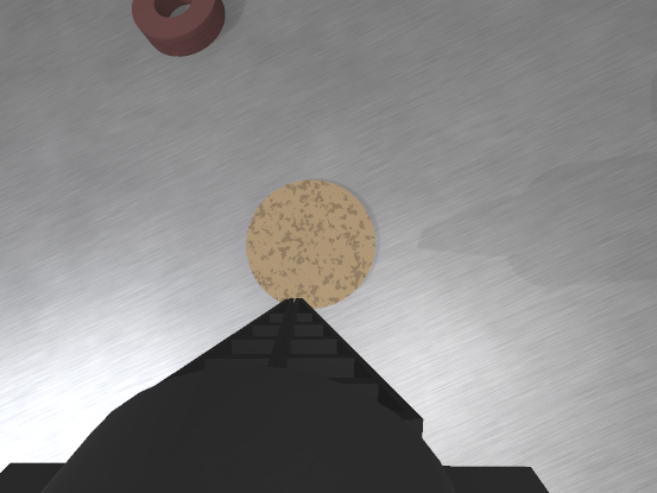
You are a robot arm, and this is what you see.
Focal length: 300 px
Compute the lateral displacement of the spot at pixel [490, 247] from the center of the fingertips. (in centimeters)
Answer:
11.9 centimeters right
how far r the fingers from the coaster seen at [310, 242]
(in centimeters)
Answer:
8.2 centimeters
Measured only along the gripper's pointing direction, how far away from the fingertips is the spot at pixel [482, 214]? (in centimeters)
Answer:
8.3 centimeters
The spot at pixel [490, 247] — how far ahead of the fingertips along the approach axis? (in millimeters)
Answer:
74 millimeters
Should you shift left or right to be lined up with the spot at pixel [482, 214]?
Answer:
Right
